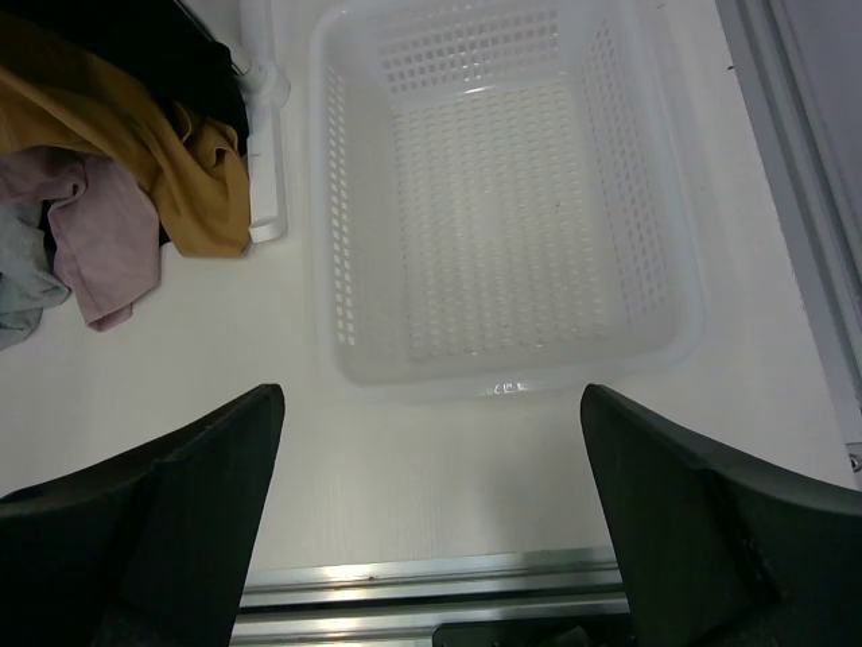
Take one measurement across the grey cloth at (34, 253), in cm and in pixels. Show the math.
True size ≈ 13.2 cm
Opposite edges: (34, 202), (34, 328)
Size in the image = 328 − 202 = 126 px
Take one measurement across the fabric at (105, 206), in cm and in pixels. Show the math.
True size ≈ 10.3 cm
Opposite edges: (56, 242), (136, 185)
Size in the image = √((136 − 56)² + (242 − 185)²) = 98 px
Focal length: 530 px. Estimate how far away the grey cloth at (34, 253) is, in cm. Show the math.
Distance = focal length × true size / size in the image = 530 × 13.2 / 126 = 55.5 cm
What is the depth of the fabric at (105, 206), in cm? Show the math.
Distance = focal length × true size / size in the image = 530 × 10.3 / 98 = 55.7 cm
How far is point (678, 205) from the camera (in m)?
0.359
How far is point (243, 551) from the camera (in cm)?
12.1
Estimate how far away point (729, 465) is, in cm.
8.7
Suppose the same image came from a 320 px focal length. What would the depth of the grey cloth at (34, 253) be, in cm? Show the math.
Distance = focal length × true size / size in the image = 320 × 13.2 / 126 = 33.5 cm
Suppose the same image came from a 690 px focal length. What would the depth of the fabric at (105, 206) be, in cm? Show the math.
Distance = focal length × true size / size in the image = 690 × 10.3 / 98 = 72.5 cm
